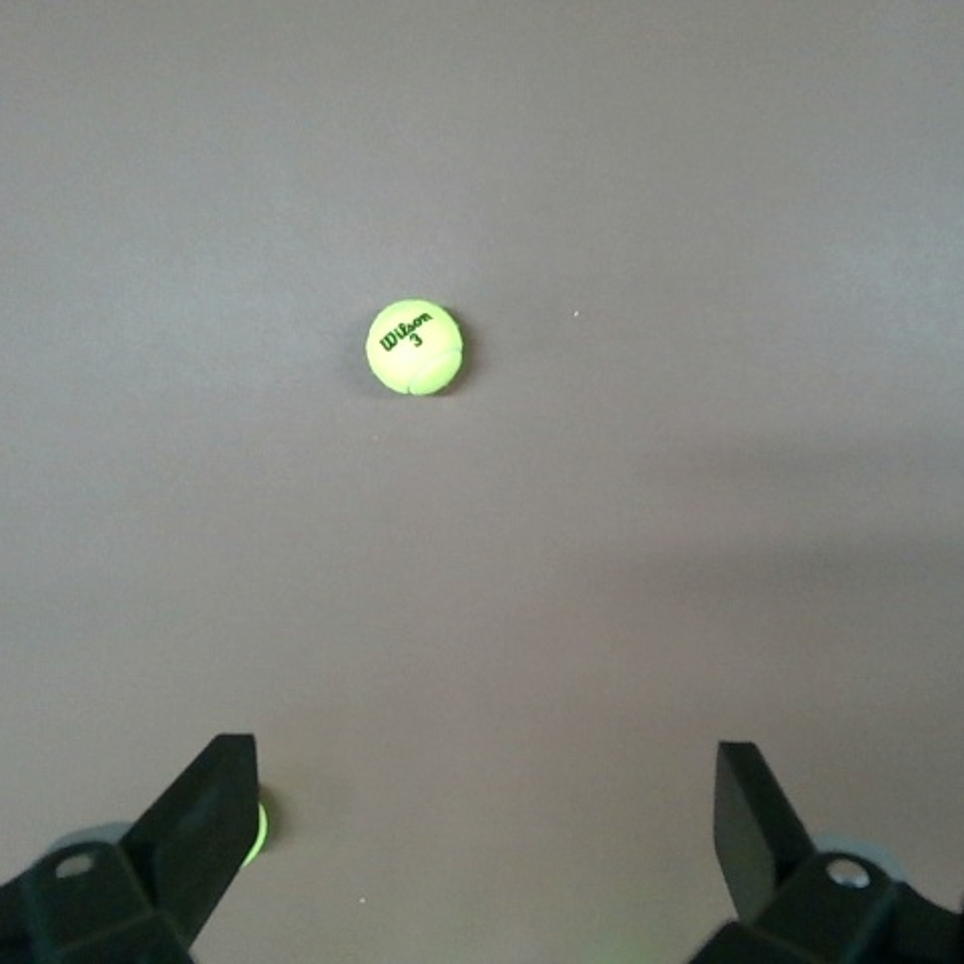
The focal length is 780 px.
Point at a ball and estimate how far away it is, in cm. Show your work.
Position in the image: (416, 342)
Opposite edges: (366, 347), (462, 347)
Span in pixels = 462 - 366 = 96 px
True span ~ 6.8 cm
Distance from the camera = focal length * true span / span in pixels = 780 * 6.8 / 96 = 55.2 cm
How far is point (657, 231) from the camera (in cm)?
58.7
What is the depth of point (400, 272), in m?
0.593
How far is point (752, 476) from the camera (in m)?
0.616
